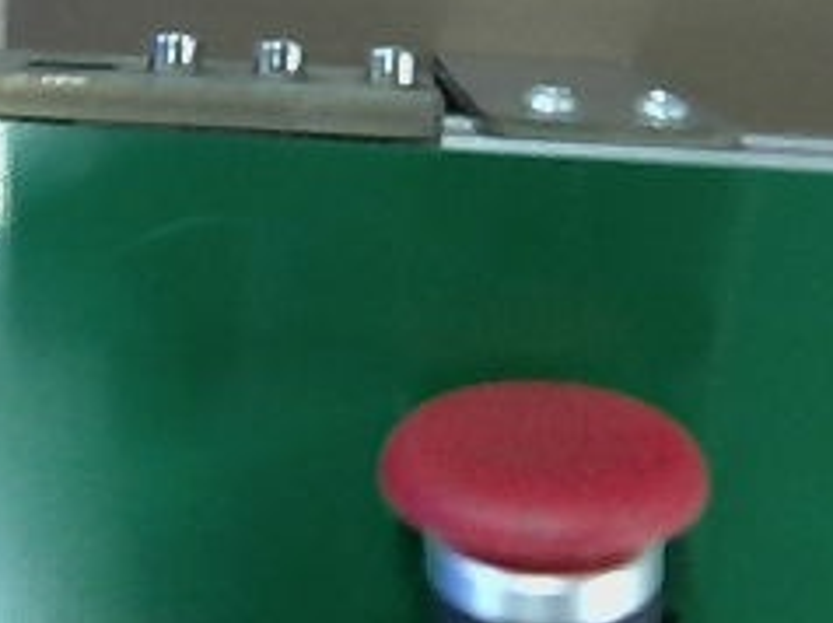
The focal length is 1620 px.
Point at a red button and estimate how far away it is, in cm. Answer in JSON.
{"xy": [558, 481], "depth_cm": 21.0}
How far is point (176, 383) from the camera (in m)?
0.218
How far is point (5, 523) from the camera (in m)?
0.223
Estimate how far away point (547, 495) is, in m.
0.209
